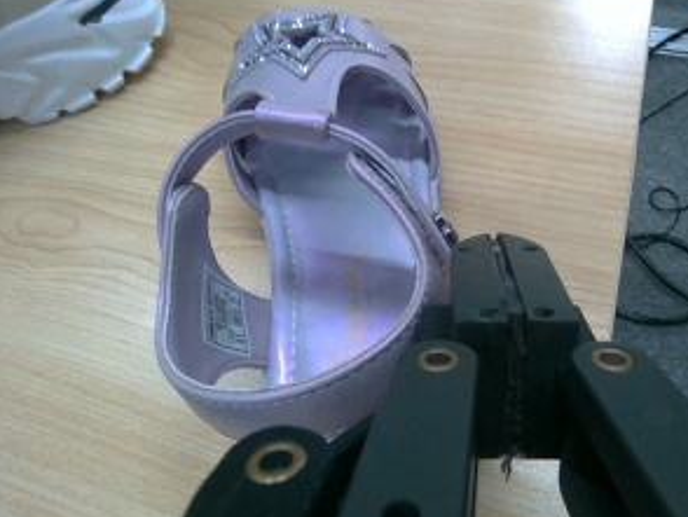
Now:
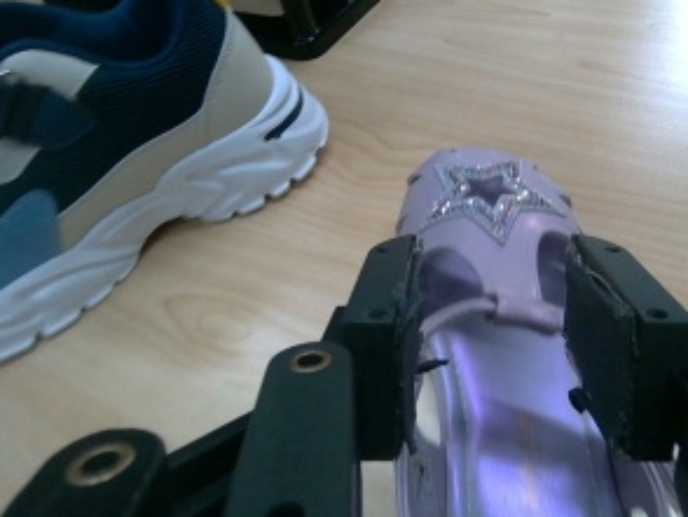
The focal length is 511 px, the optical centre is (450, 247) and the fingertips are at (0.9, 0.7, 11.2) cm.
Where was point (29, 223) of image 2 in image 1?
out of view
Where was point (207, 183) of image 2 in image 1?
[14, 74]
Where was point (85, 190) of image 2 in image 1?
out of view
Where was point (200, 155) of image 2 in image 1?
out of view
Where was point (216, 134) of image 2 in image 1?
[12, 13]
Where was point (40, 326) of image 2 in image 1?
out of view
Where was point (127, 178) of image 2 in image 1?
out of view
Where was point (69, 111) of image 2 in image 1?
out of view
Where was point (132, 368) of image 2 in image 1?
out of view
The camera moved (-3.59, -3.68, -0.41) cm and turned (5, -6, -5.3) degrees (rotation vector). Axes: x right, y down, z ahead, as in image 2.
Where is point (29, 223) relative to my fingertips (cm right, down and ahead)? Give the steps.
Same point in image 1: out of view, so can't triangulate
Depth by eye: about 18.9 cm
Right of the camera: about -15.8 cm
Down from the camera: about -0.9 cm
Offset = (right, down, depth) - fingertips = (-15.8, -0.9, 18.9) - (0.9, 0.7, 11.2) = (-16.7, -1.6, 7.7) cm
Between the fingers? no
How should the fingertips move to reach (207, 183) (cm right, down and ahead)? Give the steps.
Same point in image 1: (14, 74)
Lens distortion: small
With the camera's turn undone = (14, 74) rotated by (-5, 6, 5.3) degrees = (122, 100)
Shift in x = 122 - 207 = -85 px
Pixels from centre = 122 - 450 = -328 px
Depth = (focal length * move right - pixels from centre * move ahead) / shift = (511 * (-3.59) - (-328) * (-0.41)) / (-85) = (-1834.49 - 134.48) / (-85) = -1968.97 / (-85) = 23.2 cm
Right of the camera = (x - centre x) * depth / focal length = (207 - 450) * 23.2 / 511 = -11.0 cm
Down from the camera = (y - centre y) * depth / focal length = (183 - 247) * 23.2 / 511 = -2.9 cm
Offset = (right, down, depth) - fingertips = (-11.0, -2.9, 23.2) - (0.9, 0.7, 11.2) = (-11.9, -3.6, 12.0) cm
Between the fingers? no
